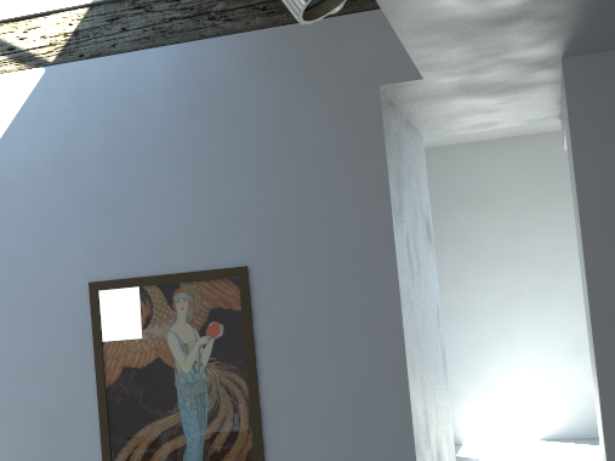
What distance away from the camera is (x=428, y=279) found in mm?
5496

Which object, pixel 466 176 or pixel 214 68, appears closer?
pixel 214 68

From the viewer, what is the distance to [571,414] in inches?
412

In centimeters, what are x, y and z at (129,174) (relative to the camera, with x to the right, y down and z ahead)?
(-79, -25, 471)

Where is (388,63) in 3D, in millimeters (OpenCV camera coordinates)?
(330, -685, 4491)

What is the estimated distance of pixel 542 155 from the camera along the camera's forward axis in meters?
10.7

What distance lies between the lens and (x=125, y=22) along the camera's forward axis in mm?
4780

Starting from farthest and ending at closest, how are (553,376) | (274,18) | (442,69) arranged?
1. (553,376)
2. (274,18)
3. (442,69)

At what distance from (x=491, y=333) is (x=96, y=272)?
6588mm

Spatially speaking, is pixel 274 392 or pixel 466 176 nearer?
pixel 274 392

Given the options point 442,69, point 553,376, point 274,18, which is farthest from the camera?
point 553,376

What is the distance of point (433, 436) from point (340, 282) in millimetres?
1002

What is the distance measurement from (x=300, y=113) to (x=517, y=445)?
650cm

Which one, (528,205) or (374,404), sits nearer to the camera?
(374,404)

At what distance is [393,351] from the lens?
441 cm

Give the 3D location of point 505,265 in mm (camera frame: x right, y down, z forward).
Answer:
(1907, 339, 10678)

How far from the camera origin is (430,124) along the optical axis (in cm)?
555

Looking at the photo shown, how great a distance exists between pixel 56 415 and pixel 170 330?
0.67 m

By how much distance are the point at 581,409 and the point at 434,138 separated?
291 cm

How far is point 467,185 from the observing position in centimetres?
1080

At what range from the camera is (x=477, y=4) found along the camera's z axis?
11.3 ft

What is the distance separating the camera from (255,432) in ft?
14.8

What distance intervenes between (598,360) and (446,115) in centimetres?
160
